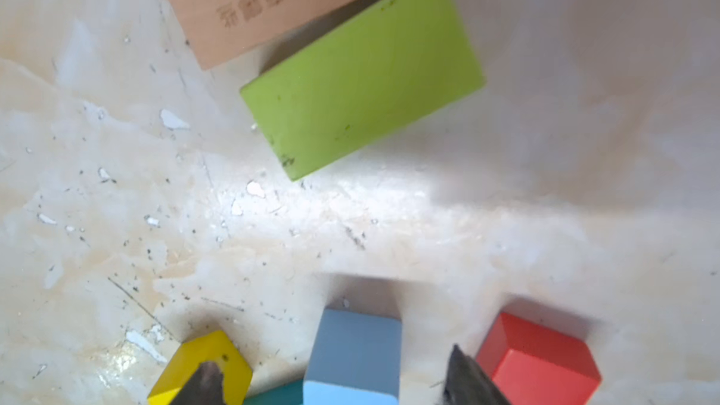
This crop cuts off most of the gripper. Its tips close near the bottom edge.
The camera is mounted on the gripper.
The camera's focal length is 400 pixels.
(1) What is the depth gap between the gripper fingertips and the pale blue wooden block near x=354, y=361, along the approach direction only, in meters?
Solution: 0.026
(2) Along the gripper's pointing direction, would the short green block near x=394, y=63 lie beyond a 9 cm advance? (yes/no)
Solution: No
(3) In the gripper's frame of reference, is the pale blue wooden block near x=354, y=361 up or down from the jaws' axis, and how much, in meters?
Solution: 0.026 down
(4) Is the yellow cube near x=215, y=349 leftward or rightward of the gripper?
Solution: left
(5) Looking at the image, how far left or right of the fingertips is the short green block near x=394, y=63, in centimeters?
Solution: 1.4 to the right
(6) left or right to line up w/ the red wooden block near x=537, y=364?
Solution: right
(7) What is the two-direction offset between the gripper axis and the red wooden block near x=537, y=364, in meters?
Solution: 0.062 to the right, then 0.022 down
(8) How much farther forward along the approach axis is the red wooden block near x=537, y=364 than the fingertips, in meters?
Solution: 0.023
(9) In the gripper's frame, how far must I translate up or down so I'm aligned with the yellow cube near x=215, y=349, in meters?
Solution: 0.047 down
